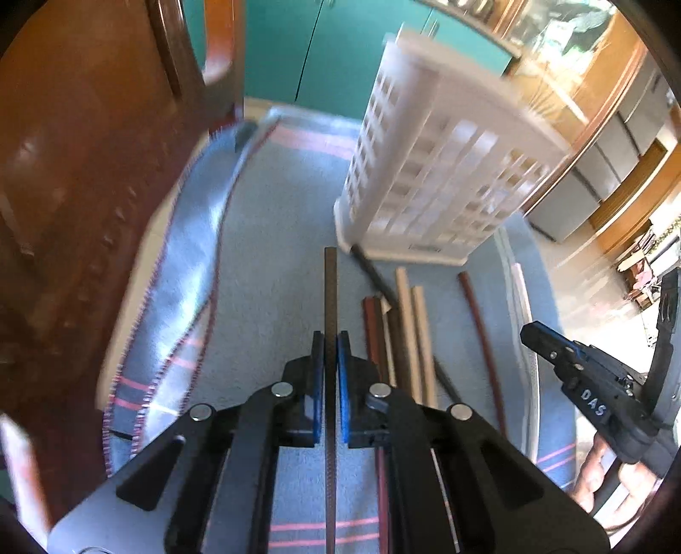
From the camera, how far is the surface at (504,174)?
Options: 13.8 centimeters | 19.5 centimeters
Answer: 13.8 centimeters
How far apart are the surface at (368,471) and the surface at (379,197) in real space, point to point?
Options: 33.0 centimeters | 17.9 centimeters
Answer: 17.9 centimeters
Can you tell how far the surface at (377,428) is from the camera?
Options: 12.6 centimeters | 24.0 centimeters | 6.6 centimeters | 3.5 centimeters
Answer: 6.6 centimeters
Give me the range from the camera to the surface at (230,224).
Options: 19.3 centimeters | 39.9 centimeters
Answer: 19.3 centimeters
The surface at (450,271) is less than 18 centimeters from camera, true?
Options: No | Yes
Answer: No
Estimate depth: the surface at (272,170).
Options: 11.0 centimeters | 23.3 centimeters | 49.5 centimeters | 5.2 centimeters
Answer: 23.3 centimeters
